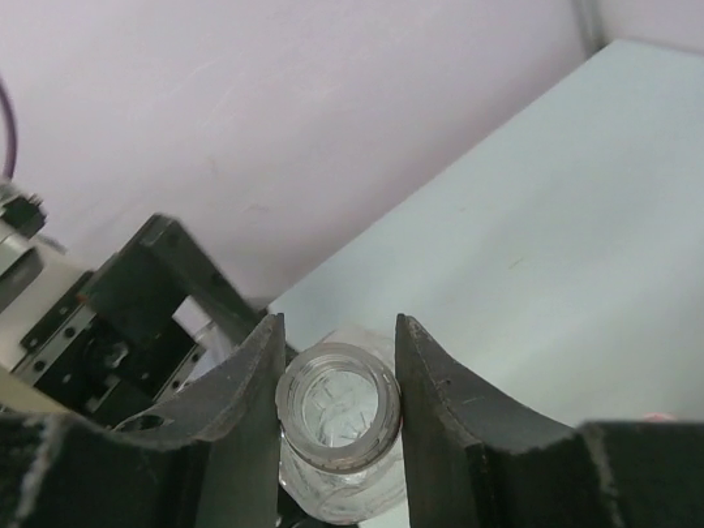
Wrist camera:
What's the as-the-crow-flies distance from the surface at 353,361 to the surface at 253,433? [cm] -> 4.1 centimetres or so.
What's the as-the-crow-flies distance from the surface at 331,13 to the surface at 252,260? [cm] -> 38.7 centimetres or so.
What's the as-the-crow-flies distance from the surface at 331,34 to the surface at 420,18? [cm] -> 13.5 centimetres or so.
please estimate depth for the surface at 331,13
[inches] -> Approximately 27.1 inches.
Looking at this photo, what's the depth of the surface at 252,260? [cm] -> I'd say 83.4 centimetres.
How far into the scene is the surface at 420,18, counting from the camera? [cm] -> I'd say 73.3 centimetres.
